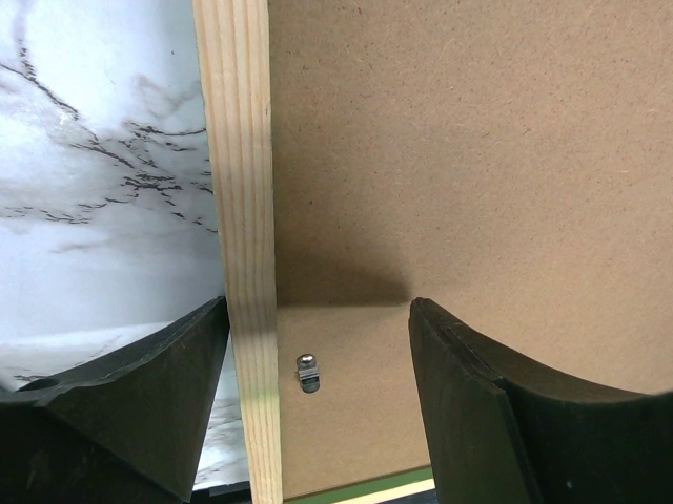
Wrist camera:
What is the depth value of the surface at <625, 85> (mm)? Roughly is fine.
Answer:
131 mm
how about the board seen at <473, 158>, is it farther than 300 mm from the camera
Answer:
no
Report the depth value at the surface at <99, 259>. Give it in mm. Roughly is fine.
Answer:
128 mm
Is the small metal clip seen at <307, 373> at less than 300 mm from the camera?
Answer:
yes
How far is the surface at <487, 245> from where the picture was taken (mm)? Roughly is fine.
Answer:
155 mm
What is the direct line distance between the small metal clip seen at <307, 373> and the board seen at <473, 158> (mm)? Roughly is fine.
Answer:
106 mm
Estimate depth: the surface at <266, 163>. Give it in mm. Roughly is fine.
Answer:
108 mm
